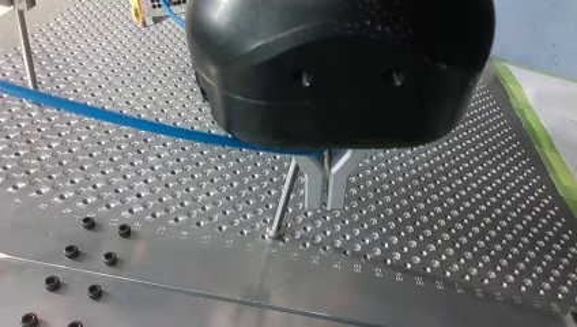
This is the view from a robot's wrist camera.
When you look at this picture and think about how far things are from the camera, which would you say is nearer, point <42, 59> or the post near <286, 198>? The post near <286, 198>
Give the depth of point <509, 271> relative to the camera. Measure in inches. 16.7 in
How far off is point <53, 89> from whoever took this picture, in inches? 18.7 in
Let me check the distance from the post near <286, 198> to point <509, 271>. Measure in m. 0.247 m
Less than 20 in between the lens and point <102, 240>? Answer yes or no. Yes
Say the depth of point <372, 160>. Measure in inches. 20.2 in
